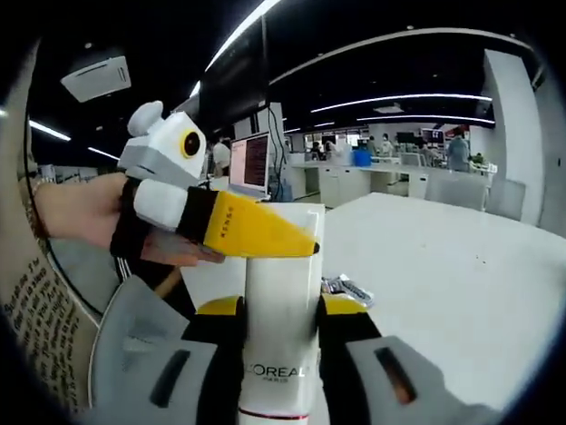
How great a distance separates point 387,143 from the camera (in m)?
4.45

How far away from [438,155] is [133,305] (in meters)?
4.87

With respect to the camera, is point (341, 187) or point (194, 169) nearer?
point (194, 169)

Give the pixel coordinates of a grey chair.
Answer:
[131,312]

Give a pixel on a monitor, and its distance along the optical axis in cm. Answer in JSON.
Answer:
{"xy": [251, 163], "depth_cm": 73.9}

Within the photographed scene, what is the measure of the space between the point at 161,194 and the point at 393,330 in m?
0.36

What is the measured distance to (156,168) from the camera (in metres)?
0.12

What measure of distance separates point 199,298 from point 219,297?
0.166 feet

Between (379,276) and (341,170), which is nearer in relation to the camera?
(379,276)

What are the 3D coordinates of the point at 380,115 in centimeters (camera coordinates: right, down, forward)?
(293.9, -291.5, 468.3)

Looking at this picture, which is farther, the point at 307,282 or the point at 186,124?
the point at 186,124

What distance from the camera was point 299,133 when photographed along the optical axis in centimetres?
547.2

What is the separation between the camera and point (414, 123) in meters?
4.12

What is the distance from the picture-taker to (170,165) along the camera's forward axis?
0.446 ft

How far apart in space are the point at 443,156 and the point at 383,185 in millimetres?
1786

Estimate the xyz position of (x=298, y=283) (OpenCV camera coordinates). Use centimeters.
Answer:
(0.9, 4.2, 10.7)

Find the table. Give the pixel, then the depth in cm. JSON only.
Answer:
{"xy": [430, 267], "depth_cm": 36.7}

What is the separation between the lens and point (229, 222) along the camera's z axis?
9.6 cm

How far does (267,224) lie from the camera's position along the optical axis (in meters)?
0.10

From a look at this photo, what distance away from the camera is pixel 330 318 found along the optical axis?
0.08 m
